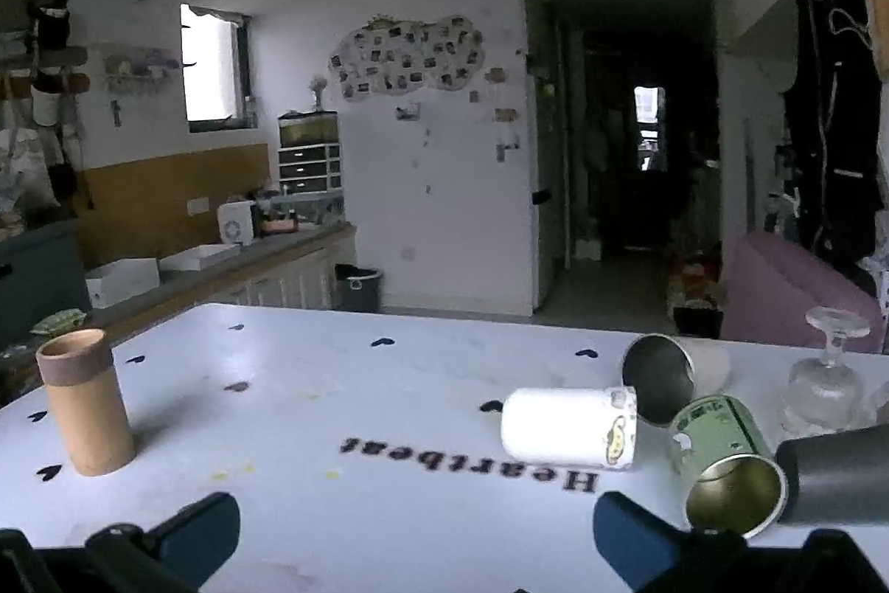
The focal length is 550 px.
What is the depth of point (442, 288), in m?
3.10
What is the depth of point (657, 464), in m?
0.40
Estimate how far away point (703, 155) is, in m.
3.33
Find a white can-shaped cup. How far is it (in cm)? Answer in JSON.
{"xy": [550, 426], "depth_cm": 38.9}
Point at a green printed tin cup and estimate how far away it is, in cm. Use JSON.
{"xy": [734, 489], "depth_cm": 30.2}
